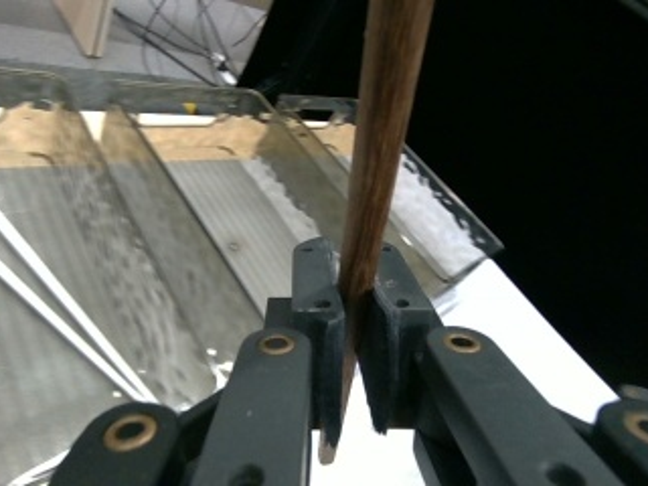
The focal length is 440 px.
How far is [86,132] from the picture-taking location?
28.7 centimetres

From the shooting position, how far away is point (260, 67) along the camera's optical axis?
1.452 metres

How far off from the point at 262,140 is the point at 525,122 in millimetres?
820

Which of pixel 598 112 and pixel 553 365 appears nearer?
pixel 553 365

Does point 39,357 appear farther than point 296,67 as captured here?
No

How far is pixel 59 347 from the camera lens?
0.258 meters

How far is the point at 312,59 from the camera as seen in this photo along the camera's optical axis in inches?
54.33

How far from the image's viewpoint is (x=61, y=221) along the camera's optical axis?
12.37 inches

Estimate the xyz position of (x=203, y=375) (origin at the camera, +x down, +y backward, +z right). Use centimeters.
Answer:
(7.0, -22.7, -6.3)

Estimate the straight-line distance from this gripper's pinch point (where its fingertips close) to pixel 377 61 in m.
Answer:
0.064

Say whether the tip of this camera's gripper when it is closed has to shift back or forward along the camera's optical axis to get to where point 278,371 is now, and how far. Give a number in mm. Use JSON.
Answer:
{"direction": "back", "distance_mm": 50}

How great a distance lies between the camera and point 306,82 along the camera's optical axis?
4.668 ft

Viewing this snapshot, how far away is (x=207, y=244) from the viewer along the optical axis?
0.281 meters

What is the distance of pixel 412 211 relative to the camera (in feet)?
1.839

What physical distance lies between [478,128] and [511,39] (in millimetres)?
207

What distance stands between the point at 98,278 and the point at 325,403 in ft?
0.889

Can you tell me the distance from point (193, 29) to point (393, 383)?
2.039 meters

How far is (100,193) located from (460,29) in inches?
41.38

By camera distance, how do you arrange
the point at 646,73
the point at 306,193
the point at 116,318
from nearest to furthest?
the point at 116,318
the point at 306,193
the point at 646,73

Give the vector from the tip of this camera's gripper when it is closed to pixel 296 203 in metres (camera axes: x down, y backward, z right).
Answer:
(-0.047, -0.320, -0.032)

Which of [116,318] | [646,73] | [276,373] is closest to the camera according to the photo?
[276,373]

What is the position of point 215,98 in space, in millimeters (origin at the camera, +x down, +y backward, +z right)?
(-138, -414, -103)

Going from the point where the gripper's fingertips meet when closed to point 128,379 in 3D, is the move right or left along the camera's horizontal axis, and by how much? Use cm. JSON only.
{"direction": "left", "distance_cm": 12.5}

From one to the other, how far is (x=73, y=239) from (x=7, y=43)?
145.1cm

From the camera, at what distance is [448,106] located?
1.135 metres

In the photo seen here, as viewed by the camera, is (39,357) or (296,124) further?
(296,124)

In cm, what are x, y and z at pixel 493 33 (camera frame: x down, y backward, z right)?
(-49.4, -104.7, 39.7)
